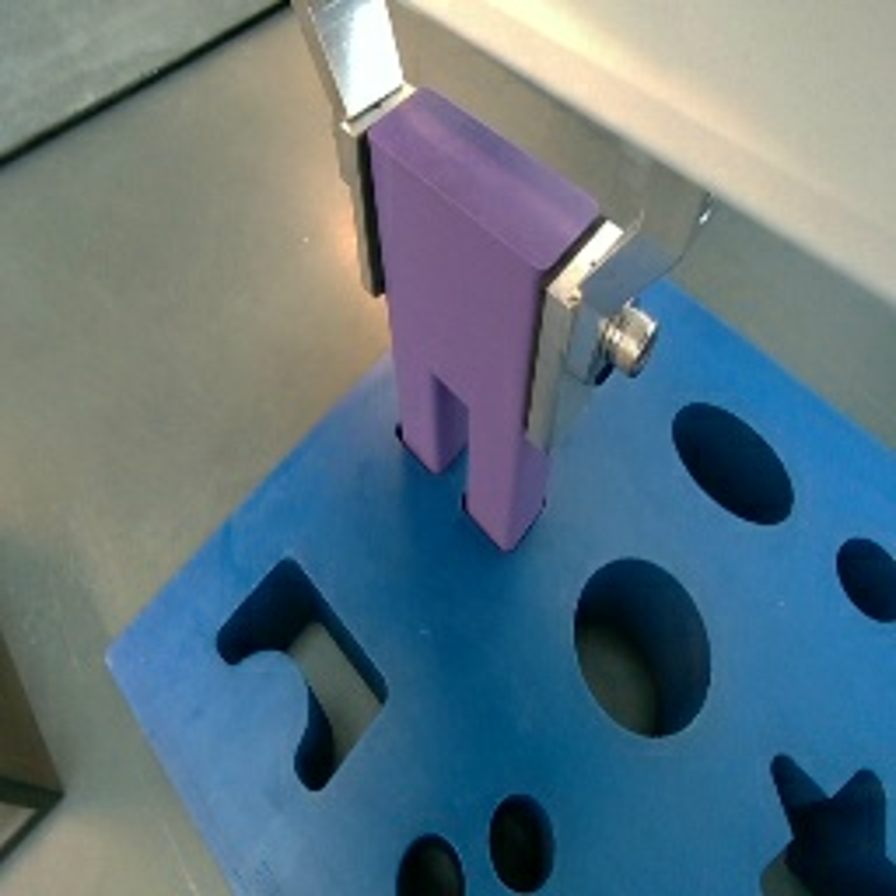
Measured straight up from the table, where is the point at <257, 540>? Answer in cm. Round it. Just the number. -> 5
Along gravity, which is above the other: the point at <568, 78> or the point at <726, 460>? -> point at <568, 78>
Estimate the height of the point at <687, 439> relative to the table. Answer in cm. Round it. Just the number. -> 3
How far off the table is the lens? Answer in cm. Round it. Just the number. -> 22
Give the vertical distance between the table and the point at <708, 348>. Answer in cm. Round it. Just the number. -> 5
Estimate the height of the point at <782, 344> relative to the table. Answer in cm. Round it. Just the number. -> 0
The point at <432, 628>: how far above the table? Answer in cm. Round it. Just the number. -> 5
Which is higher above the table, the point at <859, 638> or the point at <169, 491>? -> point at <859, 638>
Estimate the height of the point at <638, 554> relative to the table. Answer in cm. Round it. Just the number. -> 5
